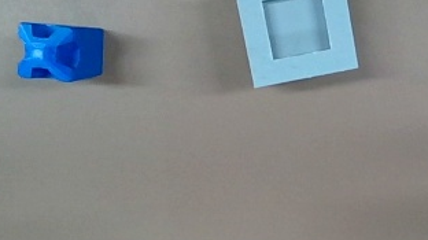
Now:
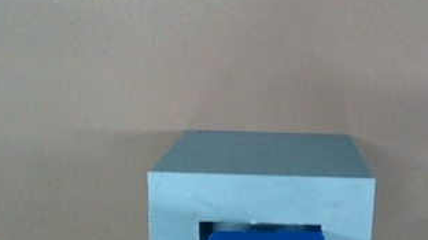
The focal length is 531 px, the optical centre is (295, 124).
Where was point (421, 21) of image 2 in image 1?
out of view
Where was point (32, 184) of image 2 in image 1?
[161, 38]
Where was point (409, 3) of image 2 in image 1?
out of view
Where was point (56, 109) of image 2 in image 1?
out of view
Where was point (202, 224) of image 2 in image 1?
[263, 2]
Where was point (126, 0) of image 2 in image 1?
out of view
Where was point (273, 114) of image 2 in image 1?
out of view
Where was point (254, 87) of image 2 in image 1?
out of view
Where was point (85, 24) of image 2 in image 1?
out of view
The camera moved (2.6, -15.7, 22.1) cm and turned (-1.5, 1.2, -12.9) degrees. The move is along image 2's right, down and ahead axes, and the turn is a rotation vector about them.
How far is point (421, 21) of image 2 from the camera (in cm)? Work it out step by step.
In image 1: out of view, so can't triangulate
Estimated depth ≈ 27.5 cm
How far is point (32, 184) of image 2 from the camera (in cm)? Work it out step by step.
In image 1: (161, 38)
Lens distortion: small
Without the rotation = (161, 38) rotated by (1.5, -1.2, 12.9) degrees = (173, -6)
Parallax in y = -6 - 184 = -190 px
Pixels from centre = -6 - 124 = -130 px
Depth = (focal length * move down - pixels from centre * move ahead) / parallax = (531 * (-15.7) - (-130) * 22.1) / (-190) = (-8336.7 - (-2873)) / (-190) = -5463.7 / (-190) = 28.8 cm
